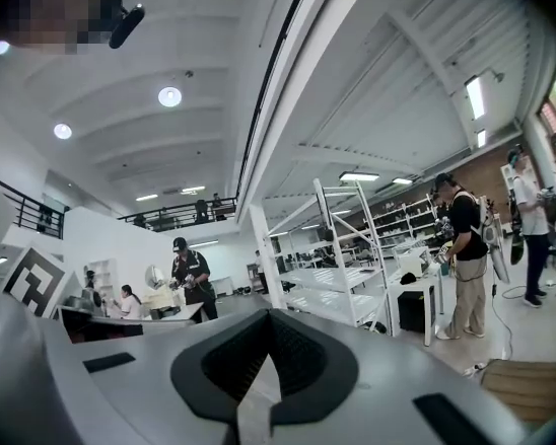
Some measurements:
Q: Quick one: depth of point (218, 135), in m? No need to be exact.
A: 5.04 m
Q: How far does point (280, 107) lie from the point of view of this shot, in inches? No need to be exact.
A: 56 in
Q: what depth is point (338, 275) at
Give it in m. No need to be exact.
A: 1.70 m
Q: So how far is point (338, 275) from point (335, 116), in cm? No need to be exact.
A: 200 cm
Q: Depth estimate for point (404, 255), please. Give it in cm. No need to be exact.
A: 147 cm
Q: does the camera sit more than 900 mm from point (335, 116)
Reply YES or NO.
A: YES
